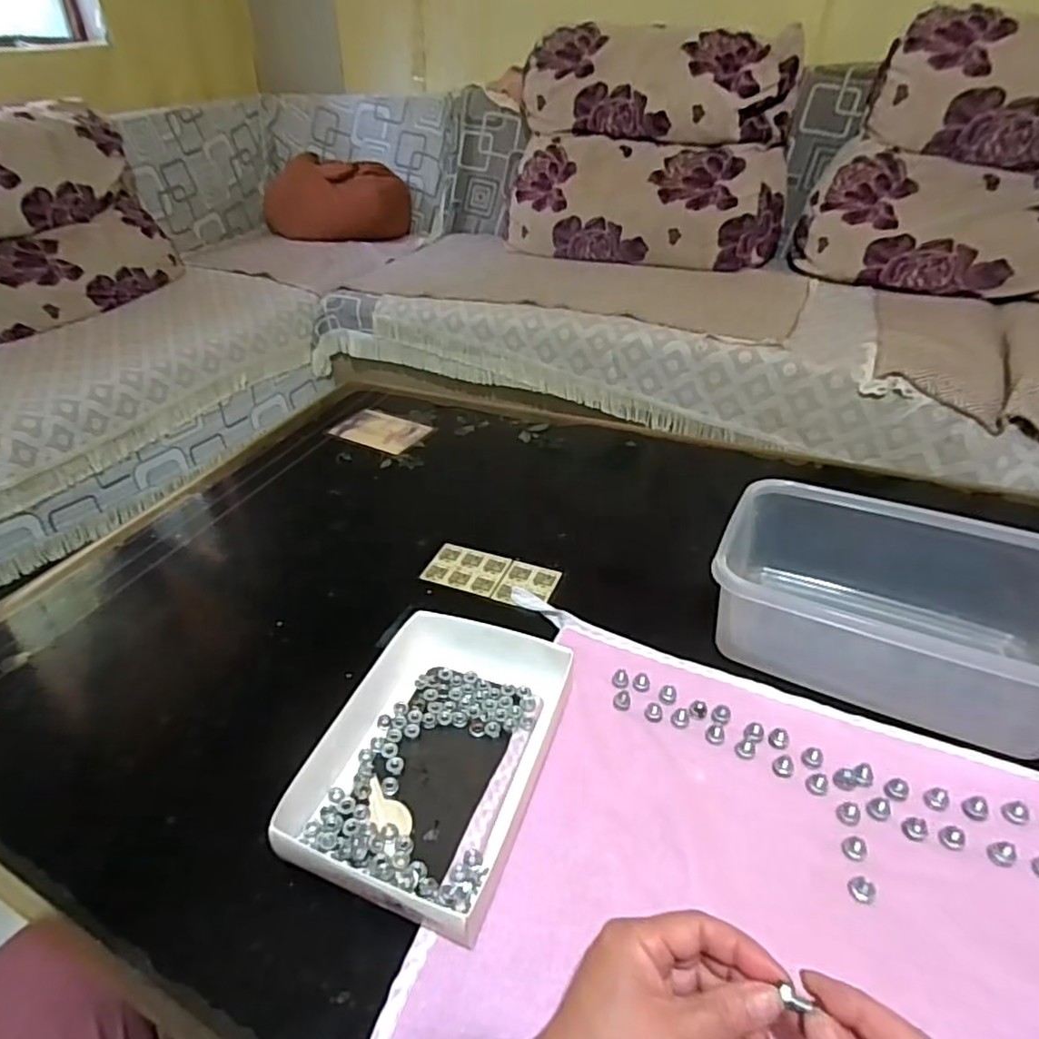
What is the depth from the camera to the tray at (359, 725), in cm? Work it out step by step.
Edges: (476, 621), (365, 900)
Actual span parallel to the image plane ≈ 20.7 cm
Apparent span = √((476 - 365)² + (900 - 621)²) = 300 px
Focal length ≈ 650 px
Distance from the camera = focal length × actual span / apparent span = 650 × 20.7 / 300 = 44.9 cm
